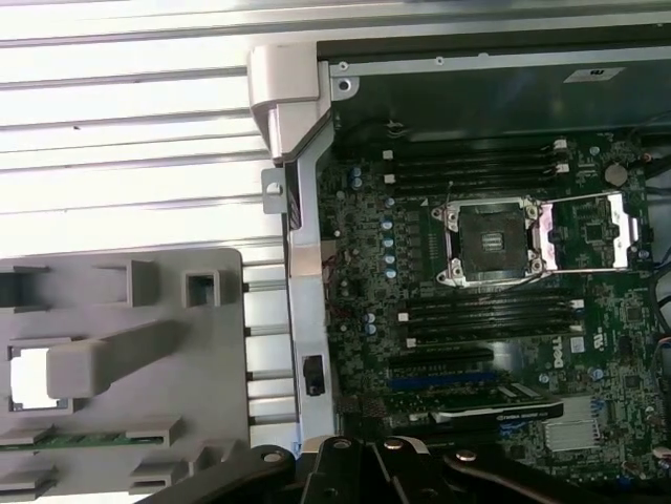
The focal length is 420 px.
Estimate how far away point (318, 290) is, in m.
0.205
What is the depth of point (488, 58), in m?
0.214
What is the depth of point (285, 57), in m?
0.210
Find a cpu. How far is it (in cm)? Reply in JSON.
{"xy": [30, 379], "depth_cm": 34.6}
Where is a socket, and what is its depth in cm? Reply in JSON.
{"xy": [492, 242], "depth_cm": 35.8}
